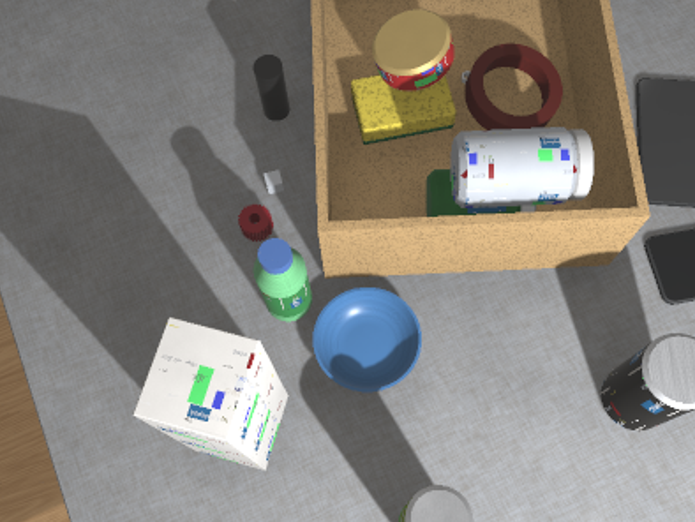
the gear at pixel <258, 217> camera depth	78cm
pixel <607, 186> to the gear at pixel <258, 217> dist	36cm
measured depth of the can at pixel <662, 381>	60cm
